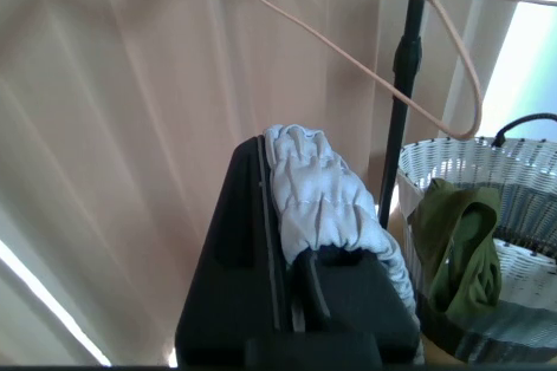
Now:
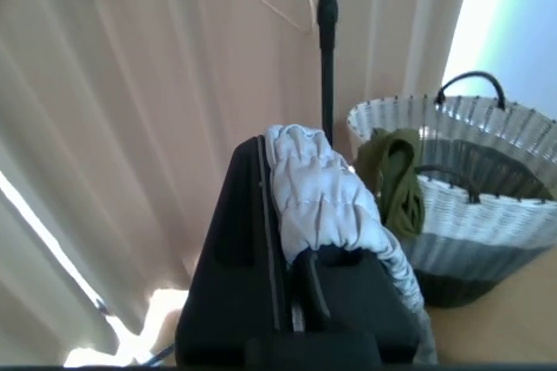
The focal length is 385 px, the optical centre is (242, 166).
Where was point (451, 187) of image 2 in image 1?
[533, 254]
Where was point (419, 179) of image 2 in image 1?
[495, 244]
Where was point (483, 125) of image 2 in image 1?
[546, 170]
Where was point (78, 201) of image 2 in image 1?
[96, 267]
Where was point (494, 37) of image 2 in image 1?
[541, 66]
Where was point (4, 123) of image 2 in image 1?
[14, 193]
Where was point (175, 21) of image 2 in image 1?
[219, 65]
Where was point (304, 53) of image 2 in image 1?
[350, 91]
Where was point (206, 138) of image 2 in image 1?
hidden
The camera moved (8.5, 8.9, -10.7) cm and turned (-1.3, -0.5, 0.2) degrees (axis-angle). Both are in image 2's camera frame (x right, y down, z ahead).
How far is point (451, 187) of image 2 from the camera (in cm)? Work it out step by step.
Same point in image 1: (533, 254)
Lens distortion: small
With the camera's turn undone = (533, 254) rotated by (1.3, 0.5, -0.2) degrees = (537, 244)
Disparity in x = 537 - 451 = 86 px
Pixels from centre = 537 - 242 = 295 px
Depth = (focal length · move right - pixels from centre · move ahead) / disparity = (385 · 8.5 - 295 · (-10.7)) / 86 = (3272.5 - (-3156.5)) / 86 = 6429 / 86 = 74.8 cm
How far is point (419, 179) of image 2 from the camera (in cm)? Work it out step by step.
Same point in image 1: (495, 244)
Lens distortion: small
With the camera's turn undone = (495, 244) rotated by (1.3, 0.5, -0.2) degrees = (499, 234)
Disparity in x = 499 - 419 = 80 px
Pixels from centre = 499 - 242 = 257 px
Depth = (focal length · move right - pixels from centre · move ahead) / disparity = (385 · 8.5 - 257 · (-10.7)) / 80 = (3272.5 - (-2749.9)) / 80 = 6022.4 / 80 = 75.3 cm
